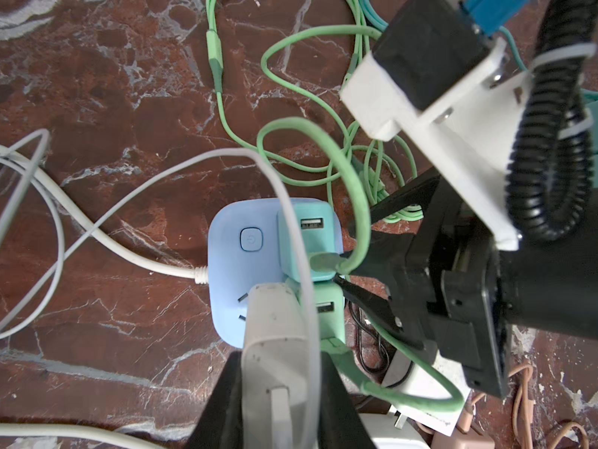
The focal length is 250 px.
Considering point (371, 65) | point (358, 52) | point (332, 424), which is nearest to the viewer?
point (332, 424)

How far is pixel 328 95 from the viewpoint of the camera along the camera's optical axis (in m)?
0.220

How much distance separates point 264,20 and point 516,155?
21.0cm

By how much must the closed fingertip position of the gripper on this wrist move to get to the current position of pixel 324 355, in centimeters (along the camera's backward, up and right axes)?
(0.4, 0.7, 1.6)

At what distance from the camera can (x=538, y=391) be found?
27.5 cm

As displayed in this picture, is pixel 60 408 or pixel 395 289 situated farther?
pixel 60 408

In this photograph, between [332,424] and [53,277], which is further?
[53,277]

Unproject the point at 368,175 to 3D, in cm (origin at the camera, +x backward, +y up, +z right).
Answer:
(-21.8, 3.9, 5.8)

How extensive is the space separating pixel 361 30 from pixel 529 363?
1.104ft

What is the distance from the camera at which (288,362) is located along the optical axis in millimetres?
82

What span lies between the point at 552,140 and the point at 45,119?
0.897 ft

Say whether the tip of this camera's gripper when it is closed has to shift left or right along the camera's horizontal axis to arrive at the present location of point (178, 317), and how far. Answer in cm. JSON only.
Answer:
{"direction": "left", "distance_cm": 8.7}

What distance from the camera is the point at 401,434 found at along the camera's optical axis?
0.679 ft

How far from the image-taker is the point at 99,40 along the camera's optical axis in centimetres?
17.7

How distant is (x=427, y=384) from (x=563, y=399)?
0.667 ft

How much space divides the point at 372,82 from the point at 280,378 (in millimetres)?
103

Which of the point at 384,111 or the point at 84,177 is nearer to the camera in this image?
the point at 384,111

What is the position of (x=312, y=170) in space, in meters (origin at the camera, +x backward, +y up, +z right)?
(-0.213, 0.043, 0.011)

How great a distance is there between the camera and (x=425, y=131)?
93 millimetres

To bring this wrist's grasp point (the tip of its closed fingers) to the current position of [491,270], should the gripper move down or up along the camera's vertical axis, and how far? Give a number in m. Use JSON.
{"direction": "up", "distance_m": 0.034}

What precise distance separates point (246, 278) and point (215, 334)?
6.6cm

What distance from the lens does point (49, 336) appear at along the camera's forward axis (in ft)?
0.557

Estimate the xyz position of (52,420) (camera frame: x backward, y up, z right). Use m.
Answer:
(-0.171, -0.132, -0.178)

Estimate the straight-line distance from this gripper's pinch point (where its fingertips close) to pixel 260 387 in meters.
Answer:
0.016

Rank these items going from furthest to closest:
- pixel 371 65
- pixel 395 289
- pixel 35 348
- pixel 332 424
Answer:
pixel 35 348
pixel 395 289
pixel 371 65
pixel 332 424

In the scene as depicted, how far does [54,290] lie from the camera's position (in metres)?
0.170

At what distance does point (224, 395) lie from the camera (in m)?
0.070
